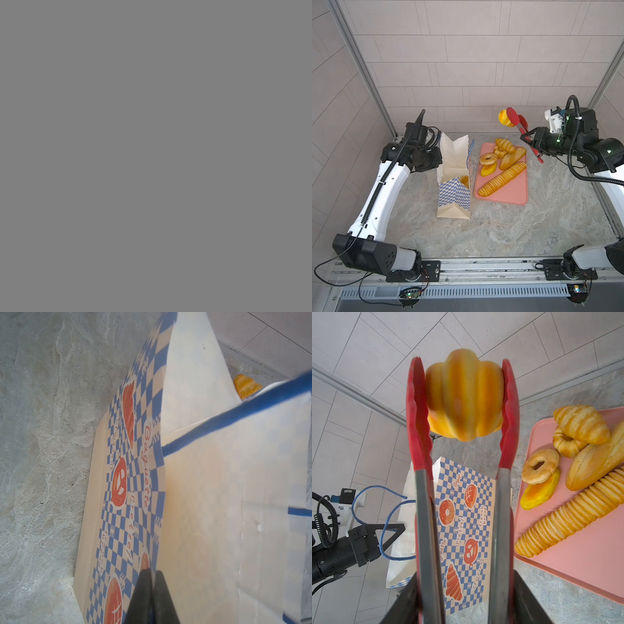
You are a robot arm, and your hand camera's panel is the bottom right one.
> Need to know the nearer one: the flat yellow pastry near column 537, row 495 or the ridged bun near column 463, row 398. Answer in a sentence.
The ridged bun is the nearer one.
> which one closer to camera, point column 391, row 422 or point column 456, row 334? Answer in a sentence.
Point column 456, row 334 is the nearer one.
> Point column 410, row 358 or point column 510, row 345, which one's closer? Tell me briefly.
Point column 510, row 345, it seems.
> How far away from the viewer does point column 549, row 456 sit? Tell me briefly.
Around 17.5 inches.
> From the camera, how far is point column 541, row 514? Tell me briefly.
Around 18.0 inches.
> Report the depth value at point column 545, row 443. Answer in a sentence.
I'd say 19.9 inches.
